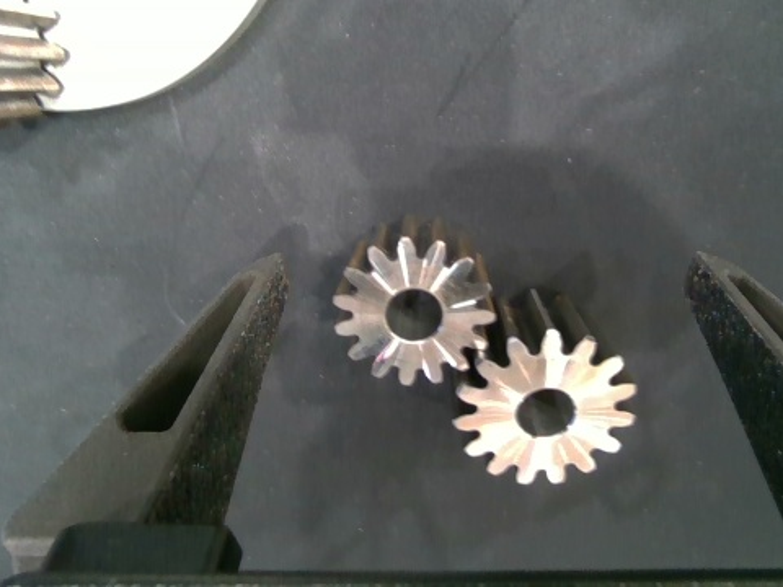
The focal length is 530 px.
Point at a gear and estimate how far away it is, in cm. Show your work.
Location: (544, 406)
Endpoints: (515, 465), (584, 328)
Span in pixels = √((584 − 515)² + (465 − 328)²) = 153 px
True span ≈ 4.4 cm
Distance from the camera = focal length × true span ÷ span in pixels = 530 × 4.4 ÷ 153 = 15.2 cm
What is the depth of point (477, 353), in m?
0.14
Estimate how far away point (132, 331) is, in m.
0.17
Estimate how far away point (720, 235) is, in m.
0.16
